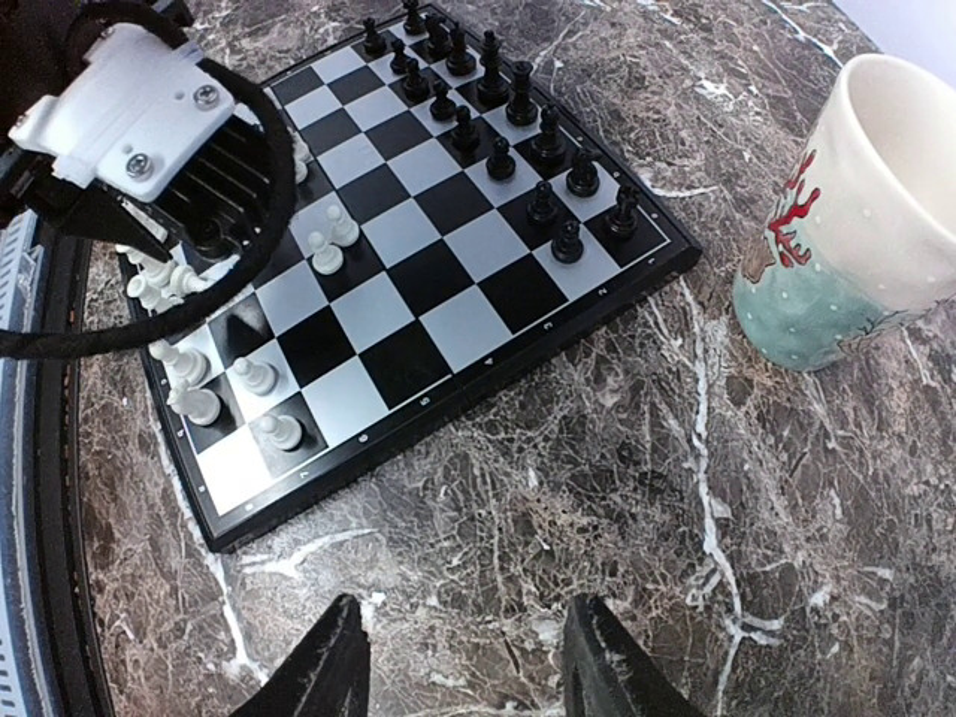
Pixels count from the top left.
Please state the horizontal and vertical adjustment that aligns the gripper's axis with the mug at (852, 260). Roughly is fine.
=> 13 cm to the right and 6 cm up
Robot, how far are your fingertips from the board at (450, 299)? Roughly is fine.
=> 17 cm
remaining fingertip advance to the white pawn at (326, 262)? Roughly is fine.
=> 18 cm
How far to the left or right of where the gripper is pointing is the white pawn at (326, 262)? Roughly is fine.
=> 7 cm to the left
